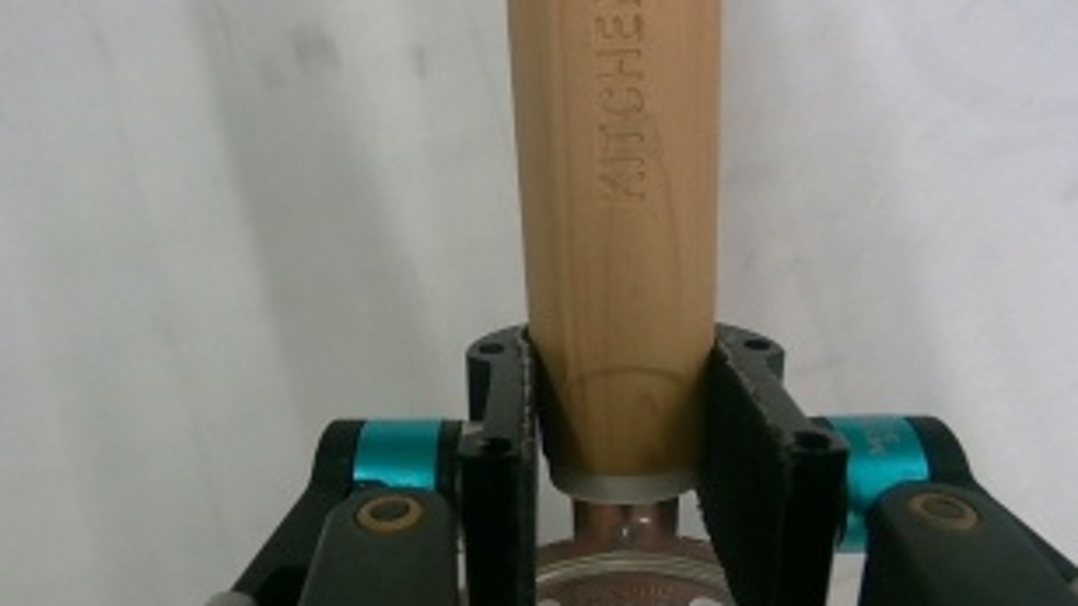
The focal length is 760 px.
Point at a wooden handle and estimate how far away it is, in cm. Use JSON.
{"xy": [614, 1], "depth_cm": 8.5}
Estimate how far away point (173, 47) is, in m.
0.147
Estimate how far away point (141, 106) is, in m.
0.146
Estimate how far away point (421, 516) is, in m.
0.067
